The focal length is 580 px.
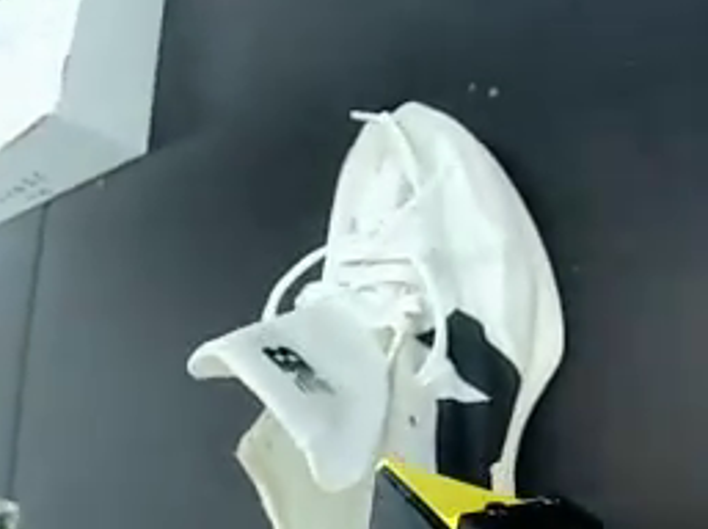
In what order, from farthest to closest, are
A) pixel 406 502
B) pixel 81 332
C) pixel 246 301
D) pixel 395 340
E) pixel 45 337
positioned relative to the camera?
pixel 45 337
pixel 81 332
pixel 246 301
pixel 395 340
pixel 406 502

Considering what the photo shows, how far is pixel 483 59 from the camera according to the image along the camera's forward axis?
0.326 meters

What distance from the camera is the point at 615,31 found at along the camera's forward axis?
280 mm

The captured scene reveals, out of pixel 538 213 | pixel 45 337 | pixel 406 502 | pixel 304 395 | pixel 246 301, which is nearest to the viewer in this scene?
pixel 406 502

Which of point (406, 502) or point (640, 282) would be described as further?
point (640, 282)

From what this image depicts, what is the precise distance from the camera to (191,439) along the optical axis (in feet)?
1.288

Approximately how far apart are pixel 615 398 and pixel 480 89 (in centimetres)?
18.1

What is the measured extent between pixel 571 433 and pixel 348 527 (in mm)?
113

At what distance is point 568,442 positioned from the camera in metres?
0.257

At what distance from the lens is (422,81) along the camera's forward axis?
0.348 meters

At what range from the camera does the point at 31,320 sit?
56.9 cm

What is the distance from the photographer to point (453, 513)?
0.292 feet

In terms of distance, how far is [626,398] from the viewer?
0.809 ft

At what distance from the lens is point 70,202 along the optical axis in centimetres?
57.1

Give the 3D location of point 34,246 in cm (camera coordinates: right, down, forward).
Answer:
(-36.8, -2.2, 60.3)

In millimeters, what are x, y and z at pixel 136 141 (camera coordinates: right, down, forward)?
(-192, -112, 491)

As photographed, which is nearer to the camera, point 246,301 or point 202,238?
point 246,301

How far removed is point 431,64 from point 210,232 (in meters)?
0.204

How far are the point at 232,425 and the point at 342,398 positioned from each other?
216 mm

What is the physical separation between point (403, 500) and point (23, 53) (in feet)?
1.926

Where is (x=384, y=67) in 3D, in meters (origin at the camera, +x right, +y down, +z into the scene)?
(0.025, -0.126, 0.367)

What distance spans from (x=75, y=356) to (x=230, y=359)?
412mm

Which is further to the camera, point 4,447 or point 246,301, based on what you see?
point 4,447
